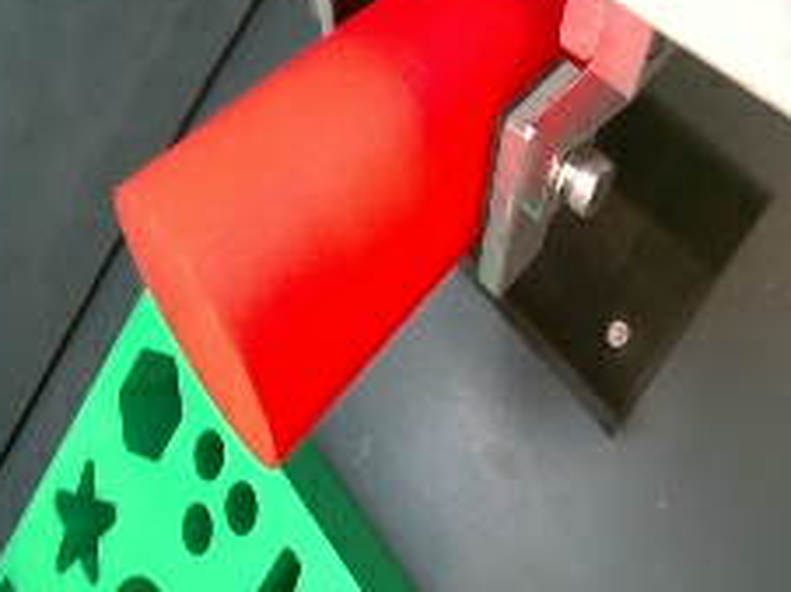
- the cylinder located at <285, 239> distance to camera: 10.1 centimeters
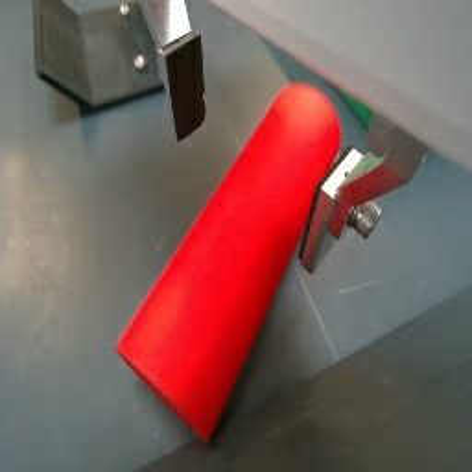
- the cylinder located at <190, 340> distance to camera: 11.0 centimeters
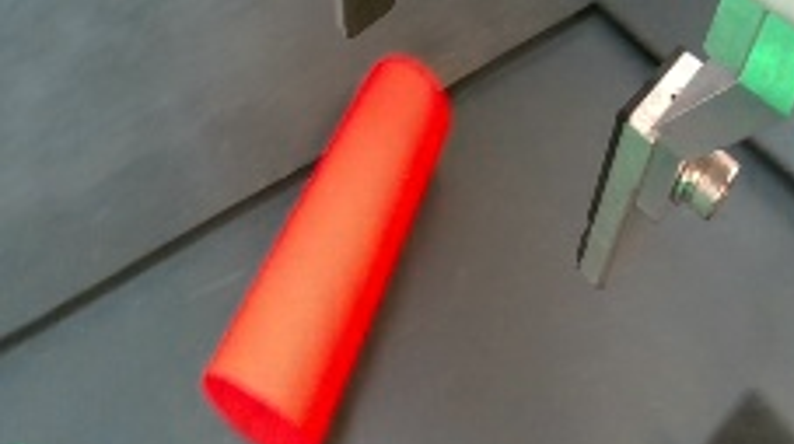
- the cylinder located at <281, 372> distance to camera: 20.3 centimeters
